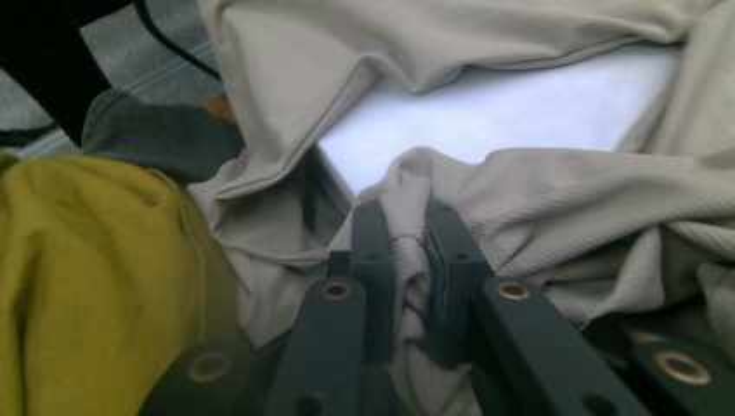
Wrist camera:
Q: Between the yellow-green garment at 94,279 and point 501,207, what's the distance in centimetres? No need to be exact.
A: approx 18 centimetres
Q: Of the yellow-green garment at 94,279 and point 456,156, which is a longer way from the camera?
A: I'd go with the yellow-green garment at 94,279.
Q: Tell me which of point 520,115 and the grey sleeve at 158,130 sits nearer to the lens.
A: That would be point 520,115.
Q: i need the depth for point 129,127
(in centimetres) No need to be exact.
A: About 27 centimetres.
